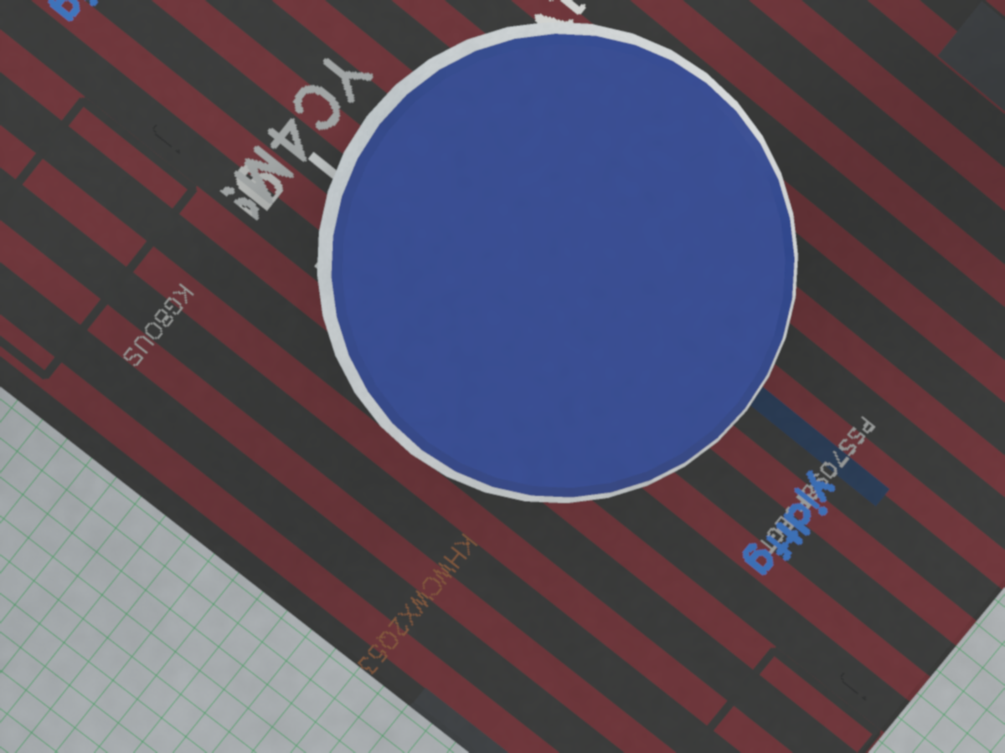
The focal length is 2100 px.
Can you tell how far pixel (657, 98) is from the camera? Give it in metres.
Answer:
0.363 m
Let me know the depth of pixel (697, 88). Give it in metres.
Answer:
0.363 m
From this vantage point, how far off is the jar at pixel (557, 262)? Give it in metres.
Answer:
0.365 m
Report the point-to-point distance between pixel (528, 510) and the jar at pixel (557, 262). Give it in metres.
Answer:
0.152 m
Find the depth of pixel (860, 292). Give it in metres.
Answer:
0.505 m
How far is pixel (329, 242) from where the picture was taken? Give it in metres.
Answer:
0.381 m
